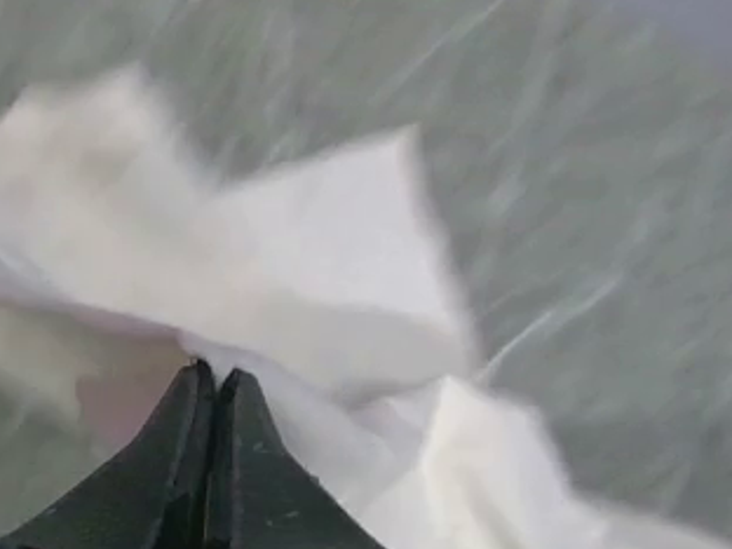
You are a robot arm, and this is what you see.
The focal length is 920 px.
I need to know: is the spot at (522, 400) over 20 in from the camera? yes
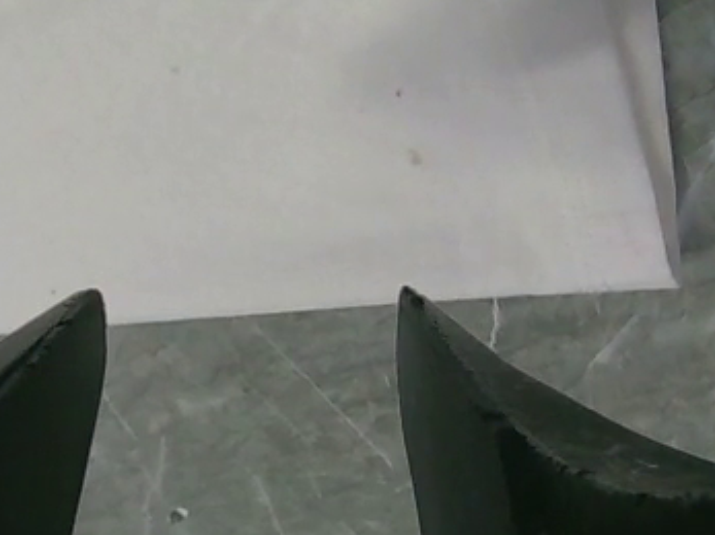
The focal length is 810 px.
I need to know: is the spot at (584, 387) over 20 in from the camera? no
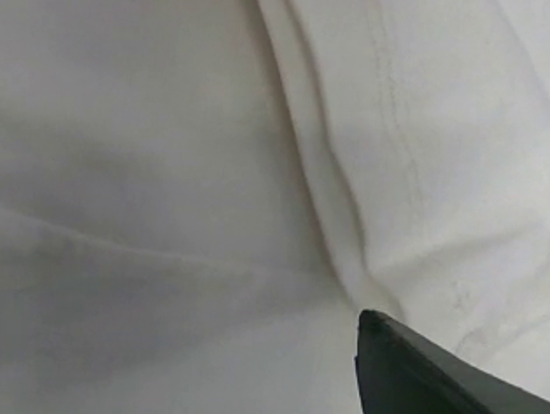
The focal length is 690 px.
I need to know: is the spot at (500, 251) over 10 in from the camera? no
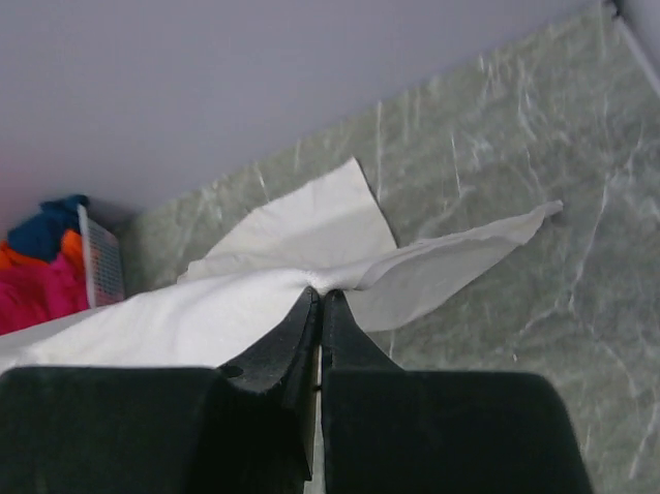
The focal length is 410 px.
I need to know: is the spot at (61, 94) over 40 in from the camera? no
